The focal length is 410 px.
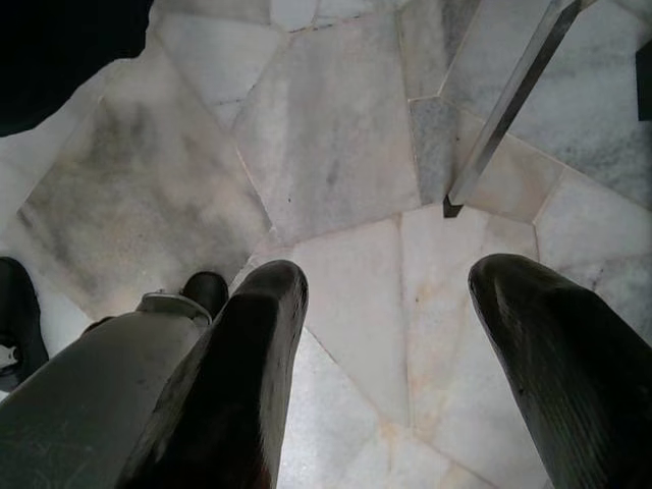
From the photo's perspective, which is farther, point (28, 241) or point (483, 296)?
point (28, 241)

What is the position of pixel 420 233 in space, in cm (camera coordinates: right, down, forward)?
(14.9, -1.5, 65.6)

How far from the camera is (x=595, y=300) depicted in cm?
7.0

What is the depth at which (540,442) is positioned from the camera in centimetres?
7.4

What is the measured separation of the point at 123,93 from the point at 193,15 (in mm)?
154

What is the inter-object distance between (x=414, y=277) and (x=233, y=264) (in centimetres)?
28.2

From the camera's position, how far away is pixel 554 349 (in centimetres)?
6.6

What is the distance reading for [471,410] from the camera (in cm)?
67.6

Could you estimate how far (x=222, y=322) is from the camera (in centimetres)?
7.0

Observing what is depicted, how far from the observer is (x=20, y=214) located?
23.19 inches

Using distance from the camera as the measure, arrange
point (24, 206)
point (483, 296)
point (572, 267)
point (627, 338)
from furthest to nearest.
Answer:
point (572, 267) → point (24, 206) → point (483, 296) → point (627, 338)

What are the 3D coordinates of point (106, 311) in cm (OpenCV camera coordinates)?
(-32.2, 9.9, 60.5)

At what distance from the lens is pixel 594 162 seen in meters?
0.688

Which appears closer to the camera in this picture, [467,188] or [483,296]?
[483,296]

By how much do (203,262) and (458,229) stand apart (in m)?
0.403

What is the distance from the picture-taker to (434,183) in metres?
0.656

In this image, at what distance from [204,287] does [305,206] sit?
0.630 ft

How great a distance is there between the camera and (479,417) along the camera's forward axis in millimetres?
678

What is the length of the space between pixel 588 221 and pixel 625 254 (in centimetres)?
8.8

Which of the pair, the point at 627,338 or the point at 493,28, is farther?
the point at 493,28

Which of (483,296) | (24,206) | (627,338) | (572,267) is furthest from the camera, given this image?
(572,267)

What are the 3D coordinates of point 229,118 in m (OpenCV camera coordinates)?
(-0.145, -0.188, 0.620)

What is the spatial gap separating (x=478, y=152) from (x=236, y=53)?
1.255 ft
